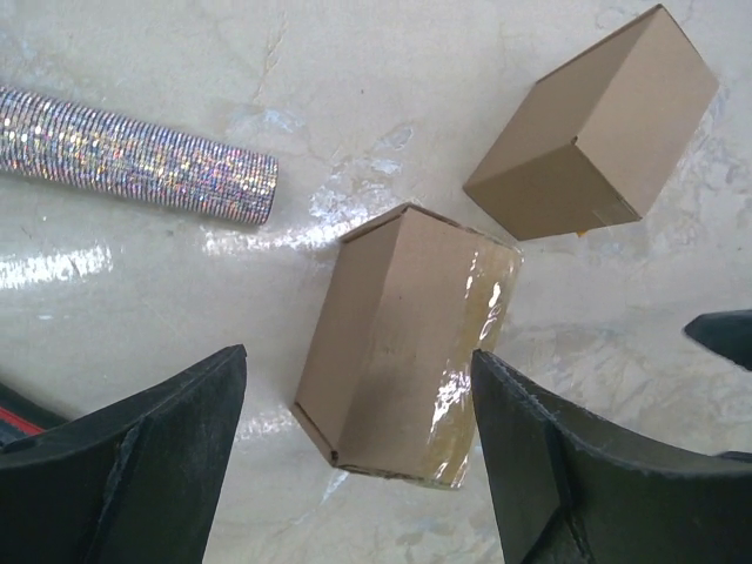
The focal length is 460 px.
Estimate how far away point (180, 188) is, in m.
0.227
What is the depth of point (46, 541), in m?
0.060
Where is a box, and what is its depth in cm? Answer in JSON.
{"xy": [583, 159], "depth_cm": 23.1}
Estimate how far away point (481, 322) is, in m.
0.202
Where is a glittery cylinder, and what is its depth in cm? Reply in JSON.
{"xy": [53, 140], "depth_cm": 20.5}
